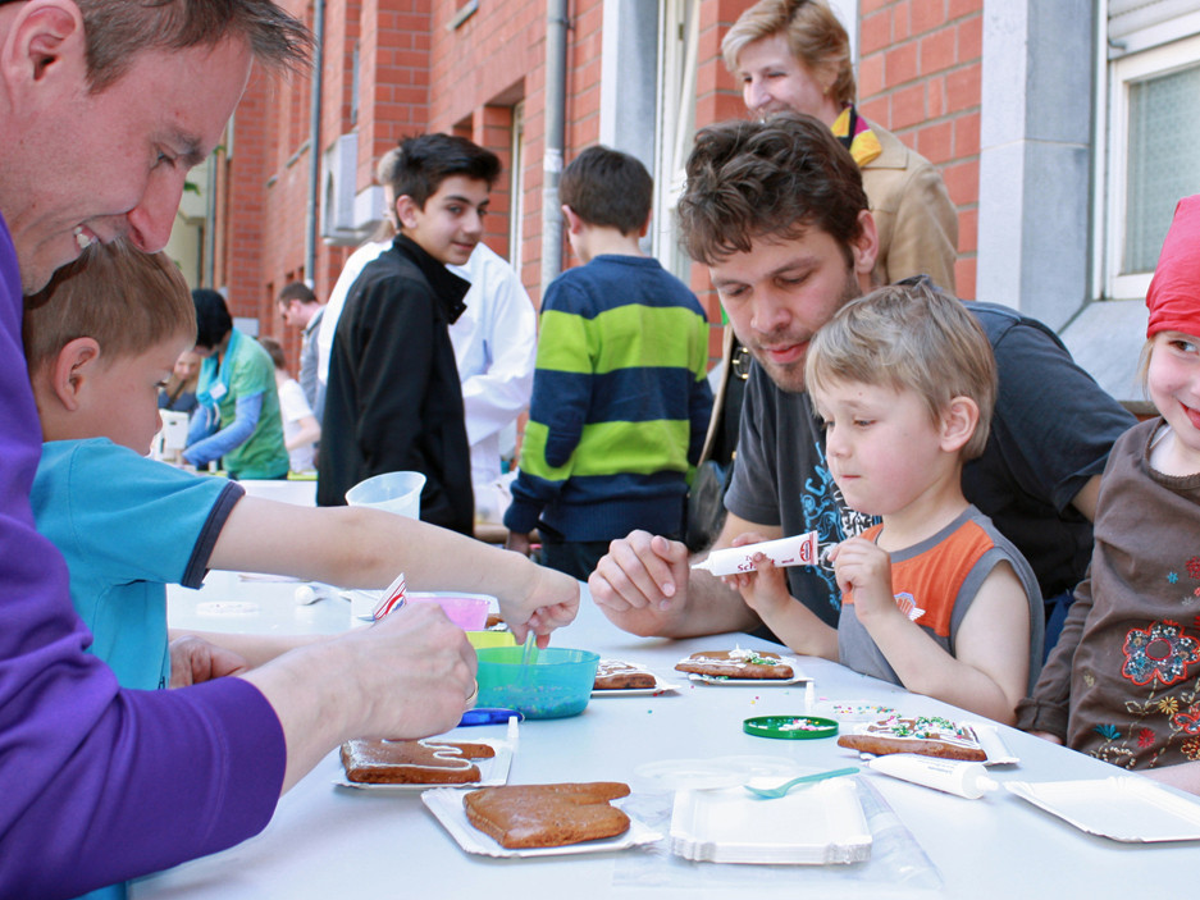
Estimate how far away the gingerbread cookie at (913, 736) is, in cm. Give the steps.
Edges: (838, 741), (985, 750)
True size ~ 14.8 cm
Apparent size = sqrt((985 - 838)**2 + (750 - 741)**2) = 147 px
Focal length ~ 1420 px
Distance = focal length * true size / apparent size = 1420 * 14.8 / 147 = 143.0 cm
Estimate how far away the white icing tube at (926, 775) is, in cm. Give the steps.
Edges: (869, 763), (998, 785)
True size ~ 12.0 cm
Apparent size = sqrt((998 - 869)**2 + (785 - 763)**2) = 131 px
Distance = focal length * true size / apparent size = 1420 * 12.0 / 131 = 130.1 cm
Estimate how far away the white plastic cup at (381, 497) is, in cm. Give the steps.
Edges: (347, 491), (420, 506)
True size ~ 12.3 cm
Apparent size = sqrt((420 - 347)**2 + (506 - 491)**2) = 75 px
Distance = focal length * true size / apparent size = 1420 * 12.3 / 75 = 232.9 cm
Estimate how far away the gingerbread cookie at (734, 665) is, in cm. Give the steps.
Edges: (674, 667), (795, 676)
True size ~ 15.9 cm
Apparent size = sqrt((795 - 674)**2 + (676 - 667)**2) = 121 px
Distance = focal length * true size / apparent size = 1420 * 15.9 / 121 = 186.6 cm
